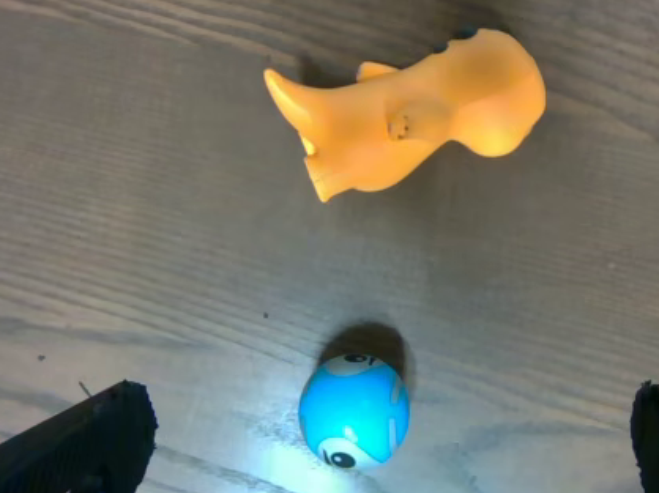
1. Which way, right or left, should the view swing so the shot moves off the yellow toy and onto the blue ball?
Left
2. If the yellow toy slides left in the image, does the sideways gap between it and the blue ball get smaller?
Yes
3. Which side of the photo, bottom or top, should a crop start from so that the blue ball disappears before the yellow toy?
Bottom
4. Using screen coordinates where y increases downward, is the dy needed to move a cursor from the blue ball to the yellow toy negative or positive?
Negative
